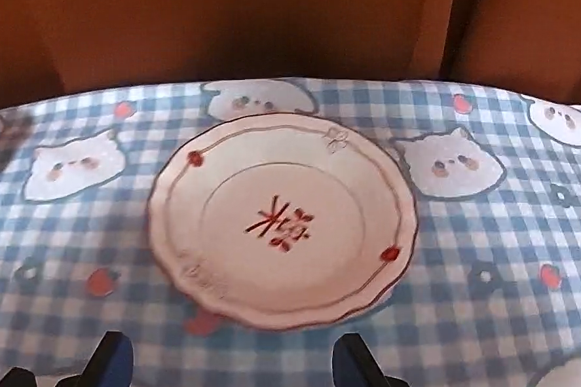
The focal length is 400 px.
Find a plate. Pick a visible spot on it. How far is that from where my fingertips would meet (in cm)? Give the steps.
Where the fingertips would meet: pixel (235, 350), depth ≈ 12.9 cm
Plate: pixel (280, 219), depth ≈ 28.2 cm
Forward = object depth - fingertip depth = 28.2 - 12.9 = 15.3 cm
Right of the fingertips ≈ 3.3 cm
Down from the fingertips ≈ -5.0 cm
Total distance = √(forward² + right² + down²) = √(15.3² + 3.3² + (-5.0)²) = 16.4 cm
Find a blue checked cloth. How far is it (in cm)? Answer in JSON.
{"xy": [549, 299], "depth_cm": 23.0}
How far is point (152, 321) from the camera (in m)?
0.253
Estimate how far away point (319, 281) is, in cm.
25.2
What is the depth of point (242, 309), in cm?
21.8
